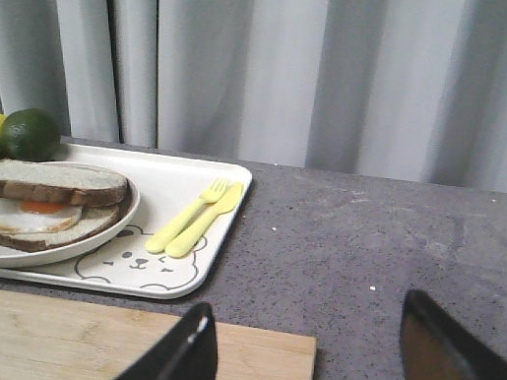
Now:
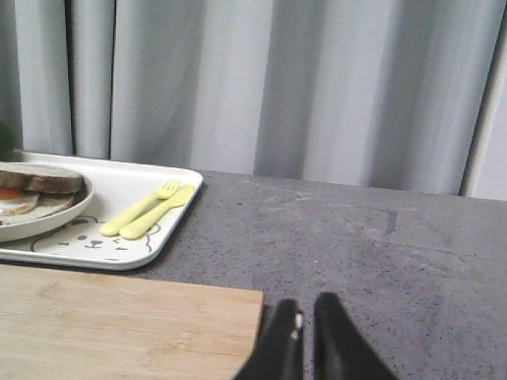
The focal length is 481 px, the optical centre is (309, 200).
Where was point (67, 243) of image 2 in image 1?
[112, 262]
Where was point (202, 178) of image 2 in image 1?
[251, 175]
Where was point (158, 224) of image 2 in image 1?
[205, 237]
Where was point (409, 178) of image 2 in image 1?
[477, 174]
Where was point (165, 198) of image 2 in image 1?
[213, 202]
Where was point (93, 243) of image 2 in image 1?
[138, 262]
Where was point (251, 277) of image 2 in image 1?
[302, 309]
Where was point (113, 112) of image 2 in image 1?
[159, 100]
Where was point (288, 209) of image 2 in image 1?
[343, 214]
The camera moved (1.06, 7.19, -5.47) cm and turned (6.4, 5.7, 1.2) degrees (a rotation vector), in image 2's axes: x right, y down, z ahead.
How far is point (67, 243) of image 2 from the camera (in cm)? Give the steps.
Match in image 1: (112, 262)
Lens distortion: small
Without the rotation = (112, 262) rotated by (-6.4, -5.7, -1.2) degrees = (50, 327)
Shift in y = 327 - 243 = 84 px
Pixels from centre = 327 - 200 = 127 px
Depth = (focal length * move down - pixels from centre * move ahead) / shift = (481 * 7.19 - 127 * (-5.47)) / 84 = (3458.39 - (-694.69)) / 84 = 4153.08 / 84 = 49.4 cm
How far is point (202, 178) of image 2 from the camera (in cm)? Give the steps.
Match in image 1: (251, 175)
Lens distortion: small
Without the rotation = (251, 175) rotated by (-6.4, -5.7, -1.2) degrees = (202, 231)
Shift in y = 231 - 178 = 53 px
Pixels from centre = 231 - 200 = 31 px
Depth = (focal length * move down - pixels from centre * move ahead) / shift = (481 * 7.19 - 31 * (-5.47)) / 53 = (3458.39 - (-169.57)) / 53 = 3627.96 / 53 = 68.5 cm
